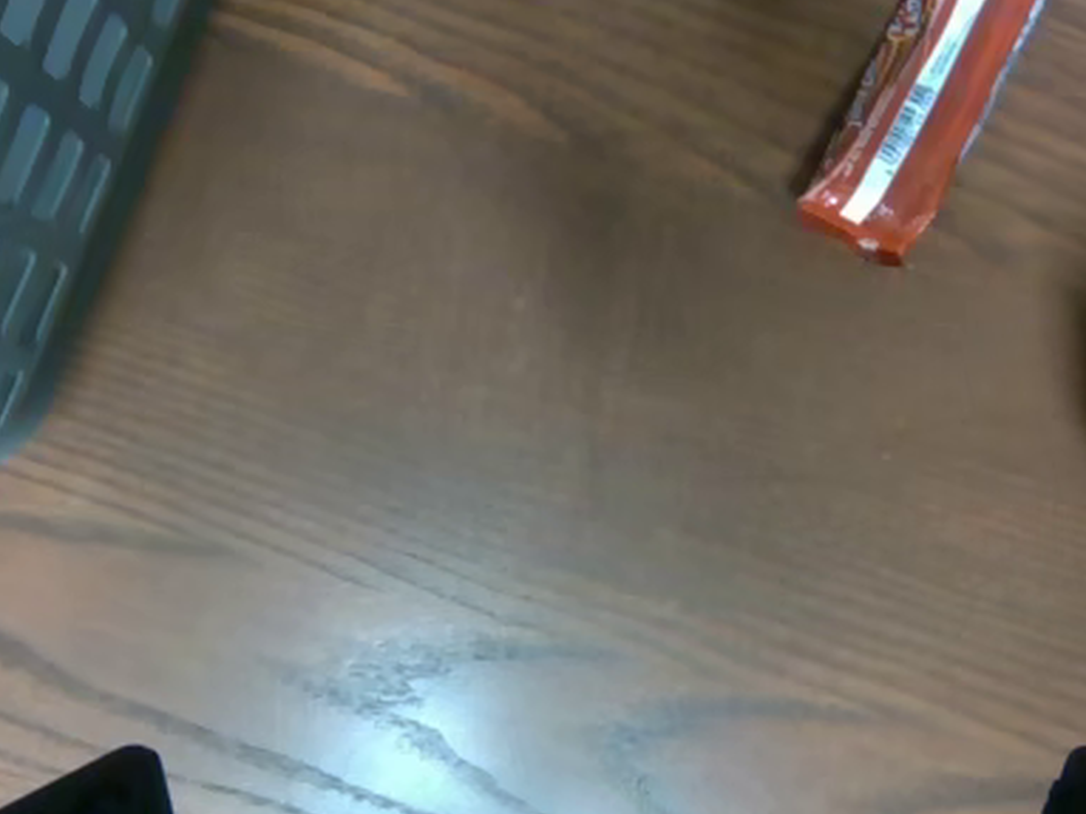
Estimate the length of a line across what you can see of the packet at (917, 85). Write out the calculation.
Actual span ≈ 4.7 cm
Endpoints: (870, 62), (981, 118)
Span in the image = sqrt((981 - 870)^2 + (118 - 62)^2) = 124 px
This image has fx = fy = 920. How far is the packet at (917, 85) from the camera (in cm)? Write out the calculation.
Distance = focal length * actual span / span in the image = 920 * 4.7 / 124 = 34.9 cm
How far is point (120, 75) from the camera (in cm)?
27.7
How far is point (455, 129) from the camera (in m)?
0.345
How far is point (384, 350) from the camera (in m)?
0.346
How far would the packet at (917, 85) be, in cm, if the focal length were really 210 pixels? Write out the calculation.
Distance = focal length * actual span / span in the image = 210 * 4.7 / 124 = 8.0 cm
